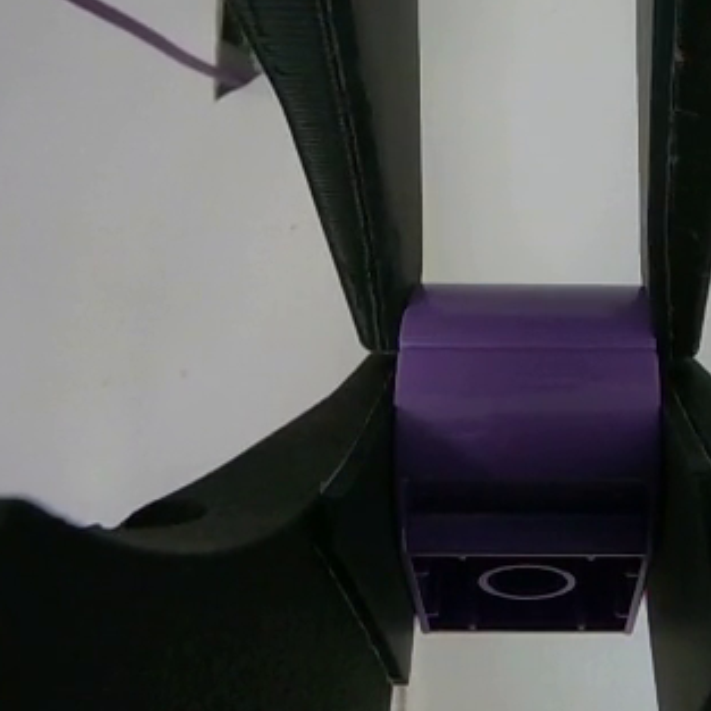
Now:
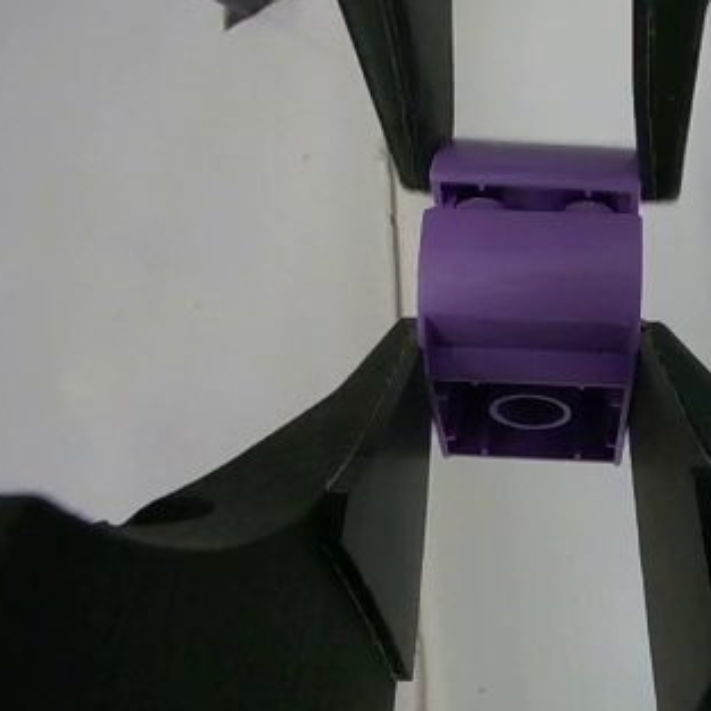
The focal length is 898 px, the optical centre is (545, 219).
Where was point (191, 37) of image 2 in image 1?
[181, 106]
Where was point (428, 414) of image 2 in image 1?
moved
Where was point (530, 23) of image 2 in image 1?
[512, 101]
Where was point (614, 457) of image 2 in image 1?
moved
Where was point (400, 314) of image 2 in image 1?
hidden
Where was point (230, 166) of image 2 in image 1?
[218, 237]
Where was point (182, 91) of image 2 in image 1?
[172, 161]
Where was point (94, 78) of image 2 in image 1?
[85, 145]
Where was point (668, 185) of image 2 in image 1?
moved
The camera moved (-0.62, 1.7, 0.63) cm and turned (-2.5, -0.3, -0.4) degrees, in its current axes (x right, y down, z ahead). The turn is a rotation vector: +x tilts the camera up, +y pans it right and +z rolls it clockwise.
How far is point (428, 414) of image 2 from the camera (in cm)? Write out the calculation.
Same point in image 1: it moved, so can't triangulate
Depth ≈ 13.4 cm
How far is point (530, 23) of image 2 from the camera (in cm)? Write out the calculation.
Same point in image 1: (512, 101)
Lens distortion: small
With the camera's turn undone = (512, 101) rotated by (2.5, 0.3, 0.4) degrees = (517, 61)
Disparity in y = 61 - 23 = 38 px
Pixels from centre = 61 - 219 = -158 px
Depth = (focal length * move down - pixels from centre * move ahead) / disparity = (898 * 1.7 - (-158) * 0.63) / 38 = (1526.6 - (-99.54)) / 38 = 1626.14 / 38 = 42.8 cm
